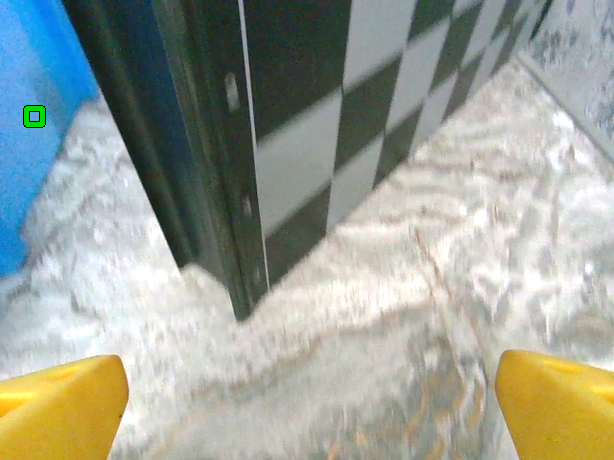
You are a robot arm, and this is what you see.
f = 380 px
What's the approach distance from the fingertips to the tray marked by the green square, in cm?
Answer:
13.1 centimeters
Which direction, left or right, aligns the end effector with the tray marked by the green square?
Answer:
left
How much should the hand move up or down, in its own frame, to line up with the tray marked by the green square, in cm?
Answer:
up 4.3 centimeters
